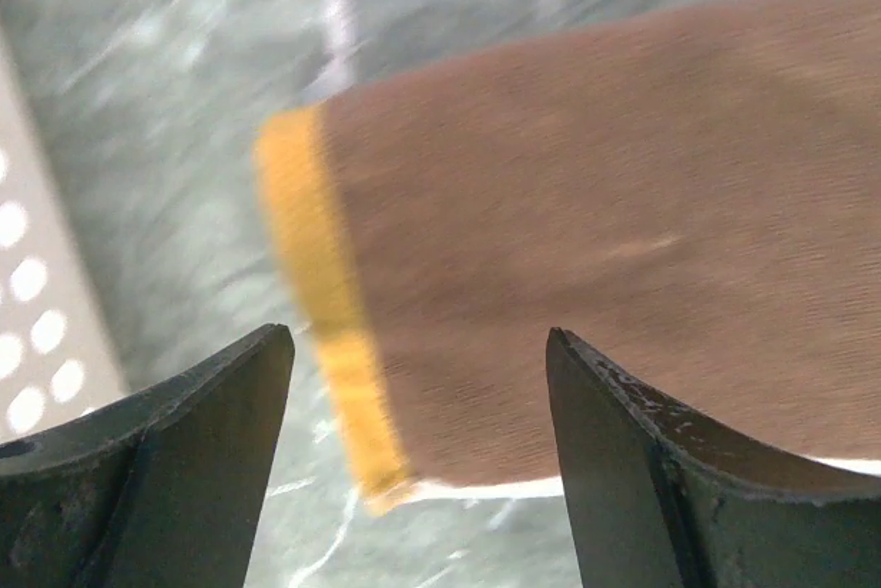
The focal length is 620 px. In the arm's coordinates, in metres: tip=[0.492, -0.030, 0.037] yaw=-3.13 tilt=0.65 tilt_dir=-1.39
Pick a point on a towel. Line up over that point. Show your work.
Towel: at (728, 185)
Where the gripper would land: (428, 310)
Offset right in the picture ≈ 0.075 m
Offset up in the picture ≈ 0.035 m
Picture right, in the arm's axes = (cos(yaw), sin(yaw)) = (cos(-3.13), sin(-3.13)) = (-1.000, -0.012)
Picture up, in the arm's axes = (-sin(yaw), cos(yaw)) = (0.012, -1.000)
Move = offset right * picture right + offset up * picture up = 0.075 * (-1.000, -0.012) + 0.035 * (0.012, -1.000) = (-0.075, -0.036) m
Target = tip + move = (0.492, -0.030) + (-0.075, -0.036) = (0.417, -0.066) m
Length of the move = sqrt((-0.075)^2 + (-0.036)^2) = 0.083 m
Lined up before moving (within 0.02 m)? 0.083 >= 0.02, so no
